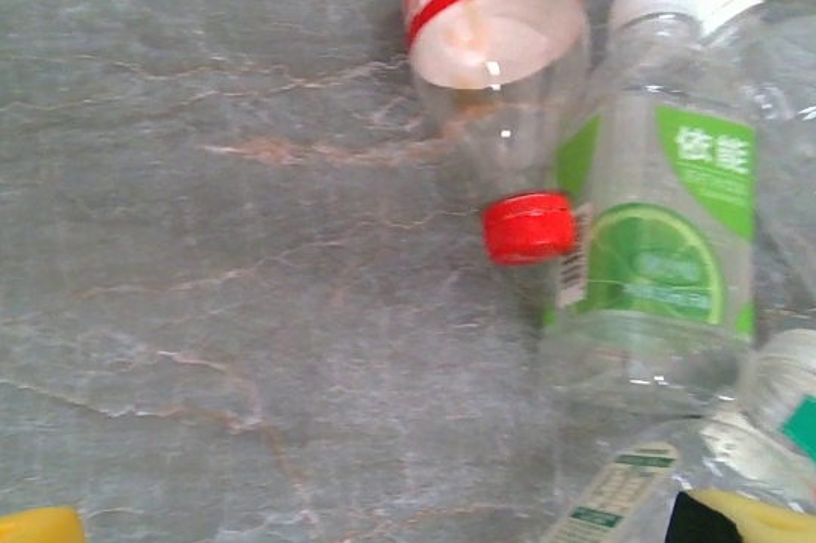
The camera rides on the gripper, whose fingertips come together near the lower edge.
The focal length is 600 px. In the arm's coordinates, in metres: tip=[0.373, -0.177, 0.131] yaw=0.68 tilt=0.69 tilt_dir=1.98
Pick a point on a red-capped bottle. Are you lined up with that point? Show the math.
Red-capped bottle: at (495, 29)
Spot straight below the gripper: (306, 472)
Error right in the picture: about 0.057 m
Error up in the picture: about 0.145 m
Picture right, in the arm's axes = (cos(yaw), sin(yaw)) = (cos(0.68), sin(0.68)) = (0.778, 0.629)
Picture up, in the arm's axes = (-sin(yaw), cos(yaw)) = (-0.629, 0.778)
Move = error right * picture right + error up * picture up = 0.057 * (0.778, 0.629) + 0.145 * (-0.629, 0.778) = (-0.047, 0.149) m
Goal = tip + move = (0.373, -0.177) + (-0.047, 0.149) = (0.326, -0.028) m
Distance to move = sqrt((-0.047)^2 + 0.149^2) = 0.156 m
Lined up (within 0.02 m)? 0.156 >= 0.02, so no
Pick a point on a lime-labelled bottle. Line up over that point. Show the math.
Lime-labelled bottle: at (661, 227)
Spot straight below the gripper: (306, 472)
Error right in the picture: about 0.104 m
Error up in the picture: about 0.075 m
Picture right, in the arm's axes = (cos(yaw), sin(yaw)) = (cos(0.68), sin(0.68)) = (0.778, 0.629)
Picture up, in the arm's axes = (-sin(yaw), cos(yaw)) = (-0.629, 0.778)
Move = error right * picture right + error up * picture up = 0.104 * (0.778, 0.629) + 0.075 * (-0.629, 0.778) = (0.034, 0.124) m
Goal = tip + move = (0.373, -0.177) + (0.034, 0.124) = (0.407, -0.053) m
Distance to move = sqrt(0.034^2 + 0.124^2) = 0.129 m
Lined up before moving (within 0.02 m)? 0.129 >= 0.02, so no
